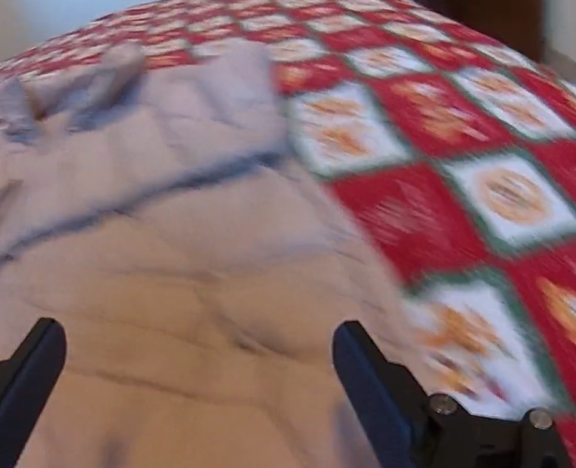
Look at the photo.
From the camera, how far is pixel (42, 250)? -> Roughly 21.2 cm.
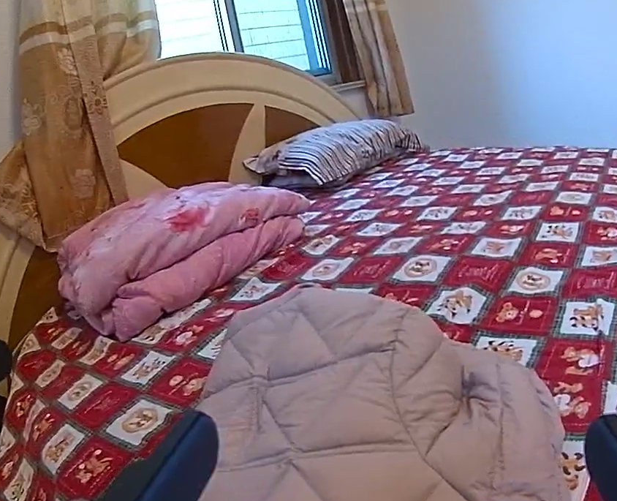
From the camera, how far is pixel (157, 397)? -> Roughly 56.6 cm.
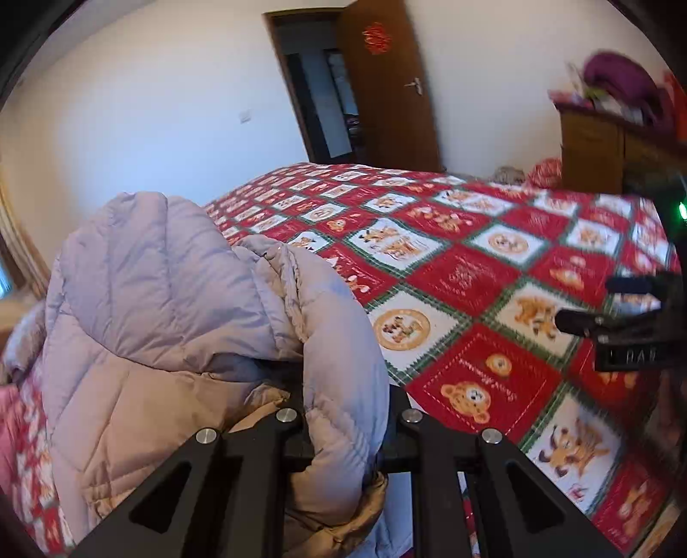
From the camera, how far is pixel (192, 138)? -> Roughly 153.4 cm.
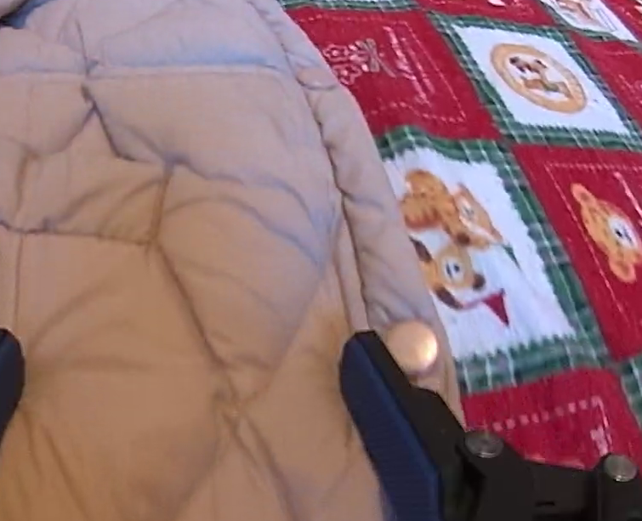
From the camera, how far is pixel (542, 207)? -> Roughly 18.8 cm.
